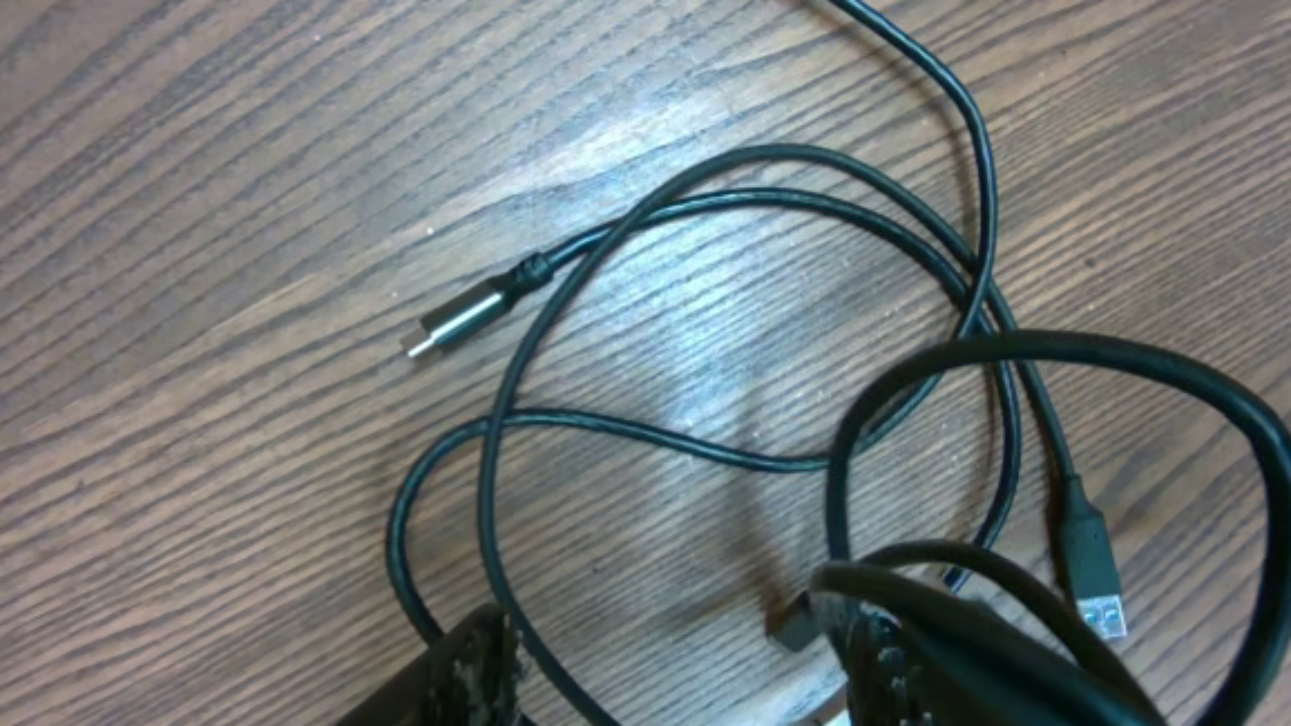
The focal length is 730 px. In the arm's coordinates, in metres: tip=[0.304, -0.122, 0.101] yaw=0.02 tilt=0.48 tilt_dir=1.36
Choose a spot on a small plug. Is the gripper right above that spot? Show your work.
Small plug: pixel (1086, 555)
Where the gripper would land: (644, 514)
Offset right in the picture ≈ 0.131 m
Offset up in the picture ≈ -0.014 m
Picture right, in the arm's axes = (cos(yaw), sin(yaw)) = (cos(0.02), sin(0.02)) = (1.000, 0.020)
Picture up, in the arm's axes = (-sin(yaw), cos(yaw)) = (-0.020, 1.000)
Move = offset right · picture right + offset up · picture up = 0.131 · (1.000, 0.020) + (-0.014) · (-0.020, 1.000) = (0.131, -0.011) m
Goal = tip + move = (0.304, -0.122) + (0.131, -0.011) = (0.435, -0.133) m
Distance to move = √(0.131² + (-0.011)²) = 0.131 m
Lined up (within 0.02 m)? 0.131 ≥ 0.02, so no
